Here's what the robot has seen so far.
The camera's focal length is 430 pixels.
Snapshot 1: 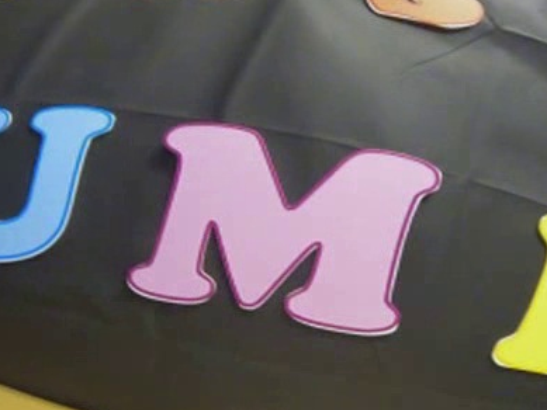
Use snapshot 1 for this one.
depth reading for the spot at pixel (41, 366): 574 mm.
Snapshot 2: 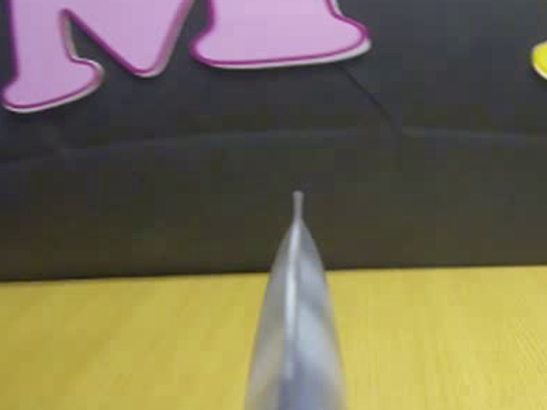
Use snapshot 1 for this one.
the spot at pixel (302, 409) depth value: 550 mm.
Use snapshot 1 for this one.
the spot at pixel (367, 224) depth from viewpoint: 550 mm.
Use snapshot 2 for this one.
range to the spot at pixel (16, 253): 530 mm.
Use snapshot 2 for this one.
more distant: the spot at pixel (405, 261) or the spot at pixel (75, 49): The spot at pixel (405, 261).
